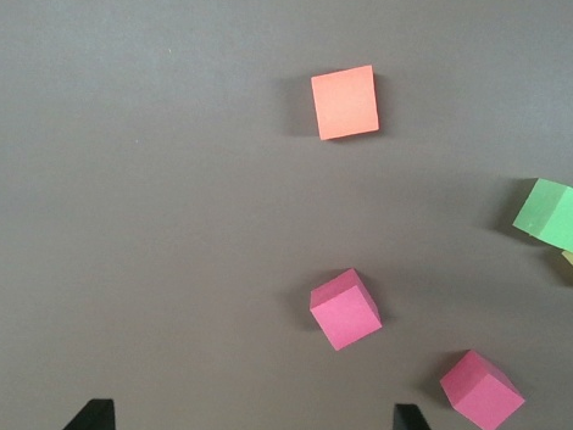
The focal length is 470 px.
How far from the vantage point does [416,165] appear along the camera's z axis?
0.543 meters

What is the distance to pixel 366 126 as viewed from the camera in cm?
48.1

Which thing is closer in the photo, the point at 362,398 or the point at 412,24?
the point at 412,24

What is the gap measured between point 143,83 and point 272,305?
0.302 meters

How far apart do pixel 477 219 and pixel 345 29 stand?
261mm

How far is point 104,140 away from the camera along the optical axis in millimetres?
556

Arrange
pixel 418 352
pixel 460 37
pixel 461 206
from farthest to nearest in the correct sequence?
pixel 418 352 → pixel 461 206 → pixel 460 37

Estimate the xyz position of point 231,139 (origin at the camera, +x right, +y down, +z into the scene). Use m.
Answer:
(-0.063, -0.086, 0.548)

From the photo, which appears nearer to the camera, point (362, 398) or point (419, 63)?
point (419, 63)

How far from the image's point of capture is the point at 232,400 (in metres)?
0.623

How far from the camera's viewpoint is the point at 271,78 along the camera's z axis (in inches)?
20.94

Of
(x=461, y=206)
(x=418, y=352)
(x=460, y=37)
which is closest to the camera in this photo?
(x=460, y=37)

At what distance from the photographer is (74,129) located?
555mm

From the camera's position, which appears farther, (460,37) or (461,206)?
(461,206)

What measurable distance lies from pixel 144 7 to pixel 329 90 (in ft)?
0.739

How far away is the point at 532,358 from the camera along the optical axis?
0.587 m

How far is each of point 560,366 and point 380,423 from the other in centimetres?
24.1

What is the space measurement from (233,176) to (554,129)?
36.2 centimetres

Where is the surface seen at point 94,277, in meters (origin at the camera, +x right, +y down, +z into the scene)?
(-0.244, 0.079, 0.594)

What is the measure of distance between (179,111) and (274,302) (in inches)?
10.04

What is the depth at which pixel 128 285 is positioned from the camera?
0.594 metres

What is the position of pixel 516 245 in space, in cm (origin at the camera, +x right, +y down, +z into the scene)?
(27.2, 3.6, 55.7)

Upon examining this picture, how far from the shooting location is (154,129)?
1.805 feet
